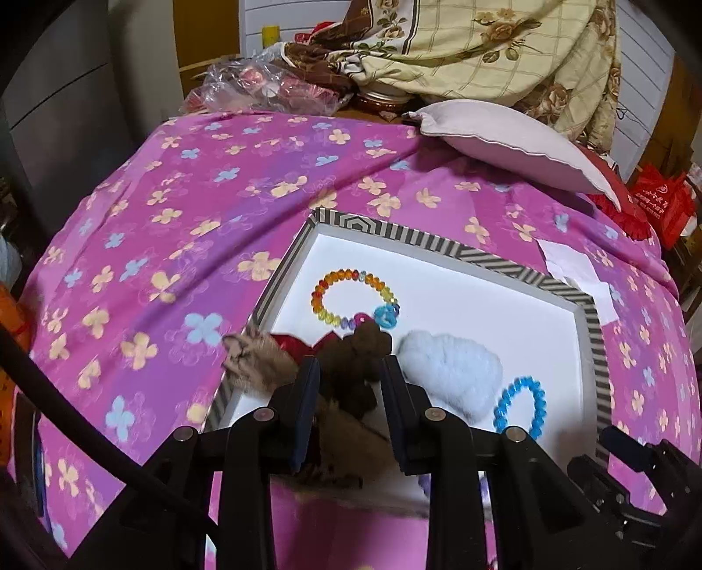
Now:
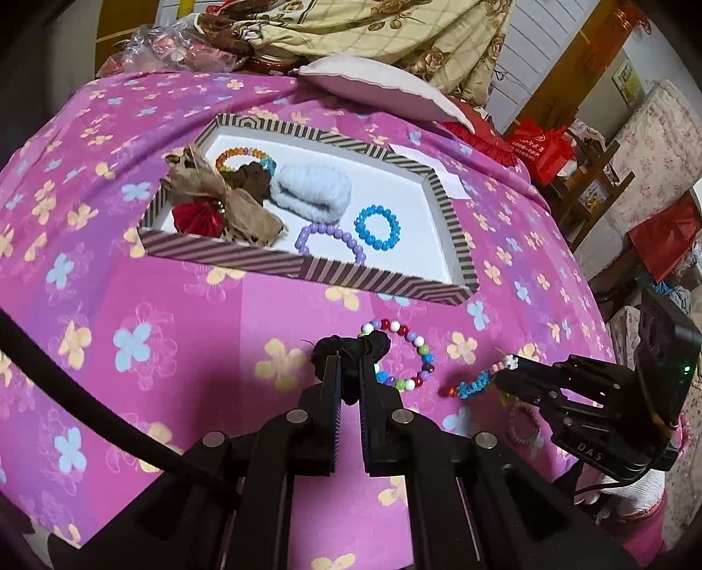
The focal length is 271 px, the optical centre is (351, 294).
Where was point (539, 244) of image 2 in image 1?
[669, 361]
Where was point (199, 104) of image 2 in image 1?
[293, 168]
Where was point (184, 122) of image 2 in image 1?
[268, 213]
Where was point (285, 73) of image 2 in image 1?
[399, 116]
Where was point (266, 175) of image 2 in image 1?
[384, 344]
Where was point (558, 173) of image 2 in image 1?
[681, 234]
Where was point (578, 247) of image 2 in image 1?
[690, 318]
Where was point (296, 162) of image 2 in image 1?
[427, 294]
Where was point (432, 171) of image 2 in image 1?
[591, 301]
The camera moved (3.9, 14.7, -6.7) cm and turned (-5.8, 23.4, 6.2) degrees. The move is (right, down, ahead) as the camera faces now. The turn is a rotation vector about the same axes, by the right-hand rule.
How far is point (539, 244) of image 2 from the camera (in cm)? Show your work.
In image 1: (669, 361)
Lens distortion: too large to triangulate
Depth ~ 50.5 cm
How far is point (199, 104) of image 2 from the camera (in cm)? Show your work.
In image 1: (293, 168)
Lens distortion: too large to triangulate
Depth ~ 34.0 cm
